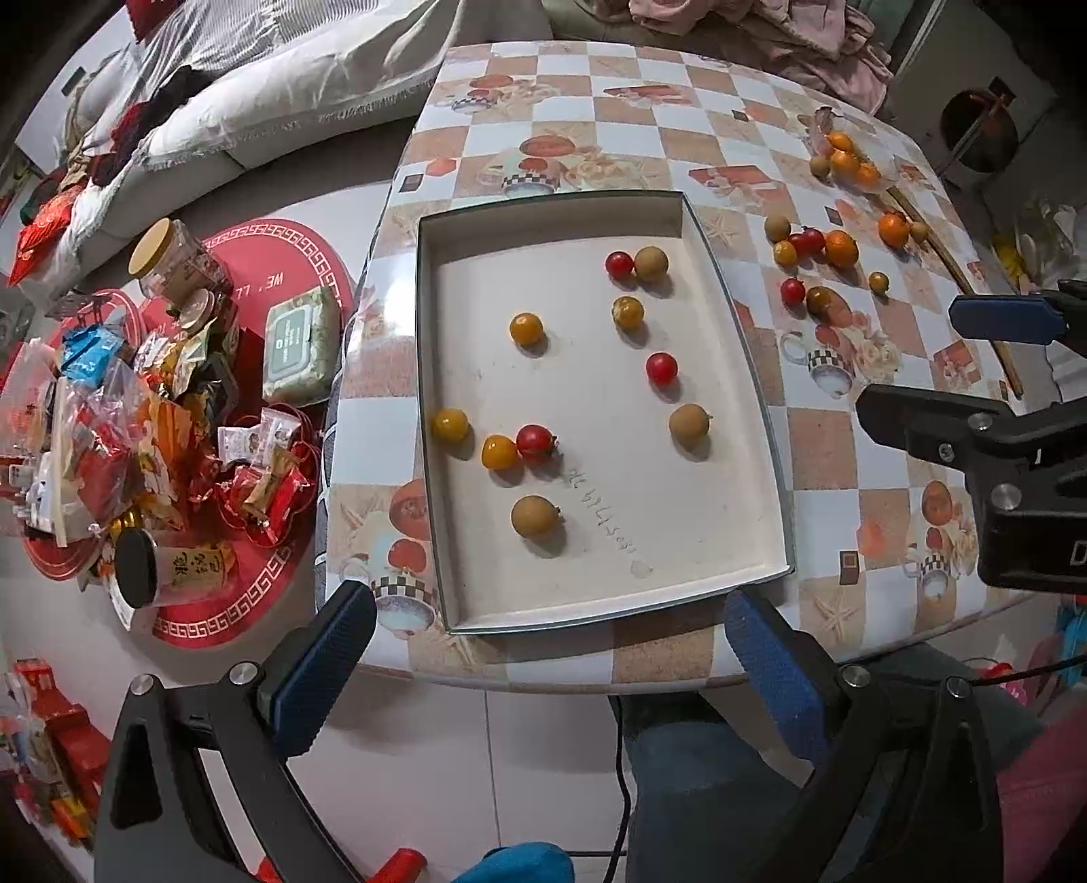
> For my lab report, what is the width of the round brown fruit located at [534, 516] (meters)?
0.025
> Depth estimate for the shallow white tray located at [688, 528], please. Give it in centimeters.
25.4
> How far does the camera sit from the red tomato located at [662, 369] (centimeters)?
25.5
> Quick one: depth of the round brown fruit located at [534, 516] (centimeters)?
23.4
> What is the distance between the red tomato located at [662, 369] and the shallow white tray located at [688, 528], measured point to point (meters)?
0.103
